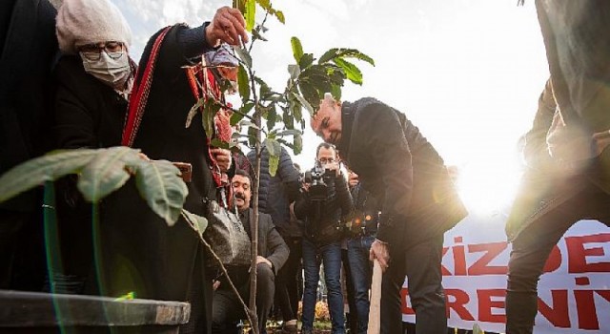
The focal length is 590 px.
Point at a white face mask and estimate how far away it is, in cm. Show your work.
Location: (109, 68)
Opposite edges: (83, 62), (131, 73)
Apparent size = √((131 − 83)² + (73 − 62)²) = 49 px
True size ≈ 14.6 cm
Depth = focal length × true size / apparent size = 590 × 14.6 / 49 = 175.8 cm
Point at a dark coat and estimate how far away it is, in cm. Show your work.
Location: (81, 130)
Opposite edges: (73, 292), (79, 57)
Apparent size = √((79 − 73)² + (292 − 57)²) = 235 px
True size ≈ 68.3 cm
Depth = focal length × true size / apparent size = 590 × 68.3 / 235 = 171.5 cm
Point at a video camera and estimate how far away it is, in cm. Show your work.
Location: (318, 181)
Opposite edges: (316, 199), (318, 161)
Apparent size = √((318 − 316)² + (199 − 161)²) = 38 px
True size ≈ 25.2 cm
Depth = focal length × true size / apparent size = 590 × 25.2 / 38 = 391.3 cm
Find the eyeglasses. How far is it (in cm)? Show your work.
Location: (100, 48)
Opposite edges: (79, 51), (122, 49)
Apparent size = √((122 − 79)² + (51 − 49)²) = 43 px
True size ≈ 12.8 cm
Depth = focal length × true size / apparent size = 590 × 12.8 / 43 = 175.6 cm
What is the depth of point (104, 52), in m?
1.764
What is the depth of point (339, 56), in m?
1.740
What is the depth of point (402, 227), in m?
2.464
